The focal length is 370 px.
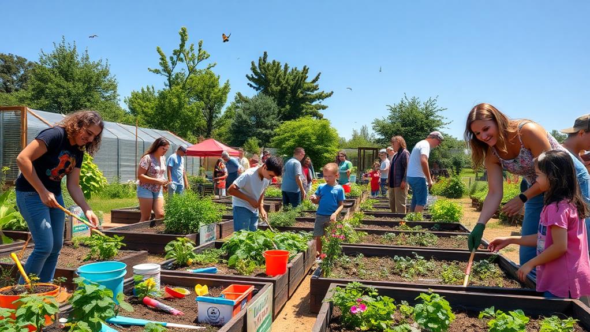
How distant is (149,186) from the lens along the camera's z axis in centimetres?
608

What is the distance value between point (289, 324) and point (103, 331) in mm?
1689

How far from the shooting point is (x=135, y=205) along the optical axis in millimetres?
9258

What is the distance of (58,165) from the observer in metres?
3.03

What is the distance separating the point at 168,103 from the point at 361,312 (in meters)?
29.3

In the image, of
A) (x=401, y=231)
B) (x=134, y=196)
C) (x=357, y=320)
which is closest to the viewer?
(x=357, y=320)

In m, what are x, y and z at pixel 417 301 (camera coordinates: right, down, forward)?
(0.94, 1.04, 2.82)

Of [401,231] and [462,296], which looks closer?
[462,296]

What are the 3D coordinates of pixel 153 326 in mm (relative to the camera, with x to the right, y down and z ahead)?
(-836, 950, 2164)

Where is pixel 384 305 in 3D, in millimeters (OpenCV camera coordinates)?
(595, 933, 2439)

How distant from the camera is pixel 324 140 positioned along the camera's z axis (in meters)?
24.5

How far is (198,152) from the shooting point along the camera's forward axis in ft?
50.4

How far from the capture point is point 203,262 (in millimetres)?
4113

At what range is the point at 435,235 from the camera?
18.4 feet

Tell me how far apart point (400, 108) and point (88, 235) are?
2278cm

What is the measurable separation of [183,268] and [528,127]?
346 cm

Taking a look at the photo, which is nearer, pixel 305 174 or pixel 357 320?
pixel 357 320

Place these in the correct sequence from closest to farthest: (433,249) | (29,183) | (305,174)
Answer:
(29,183), (433,249), (305,174)

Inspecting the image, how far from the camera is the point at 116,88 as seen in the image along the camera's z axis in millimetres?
27328

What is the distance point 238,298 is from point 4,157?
37.3 feet

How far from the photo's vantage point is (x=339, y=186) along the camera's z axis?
4992 mm

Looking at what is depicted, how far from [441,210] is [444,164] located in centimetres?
1927

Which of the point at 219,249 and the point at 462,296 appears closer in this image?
the point at 462,296
